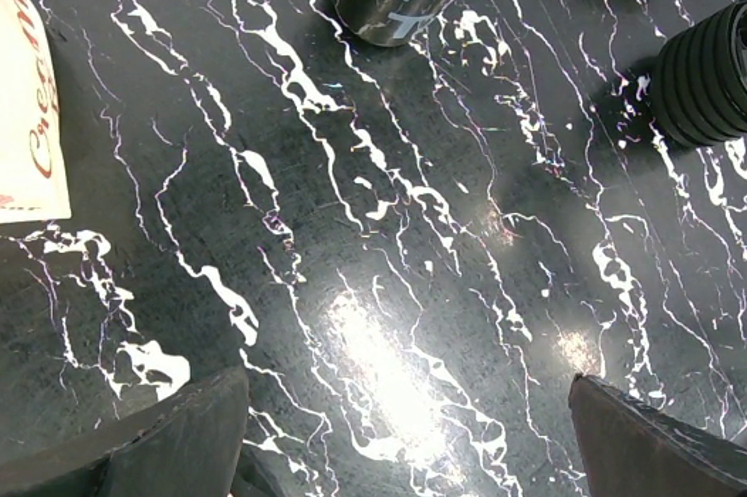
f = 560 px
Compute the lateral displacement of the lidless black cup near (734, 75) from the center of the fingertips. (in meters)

right: 0.207m

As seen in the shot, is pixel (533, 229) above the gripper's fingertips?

yep

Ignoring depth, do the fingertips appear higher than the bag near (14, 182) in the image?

nope

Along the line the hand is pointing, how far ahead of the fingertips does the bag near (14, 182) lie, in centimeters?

10.9cm

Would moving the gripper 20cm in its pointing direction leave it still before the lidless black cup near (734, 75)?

yep

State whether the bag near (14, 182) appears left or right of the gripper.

left

